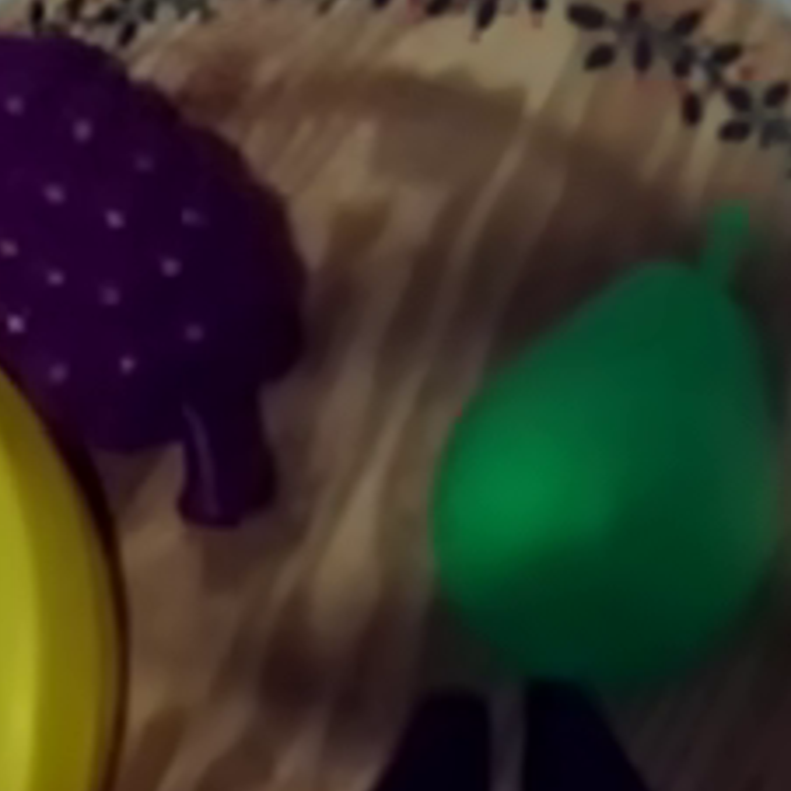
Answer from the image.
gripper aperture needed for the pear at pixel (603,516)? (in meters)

roughly 0.060 meters

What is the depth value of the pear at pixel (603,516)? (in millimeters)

roughly 224 millimeters

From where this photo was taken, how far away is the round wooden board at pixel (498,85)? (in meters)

roughly 0.287 meters

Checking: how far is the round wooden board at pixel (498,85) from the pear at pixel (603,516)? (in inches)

roughly 4.3 inches

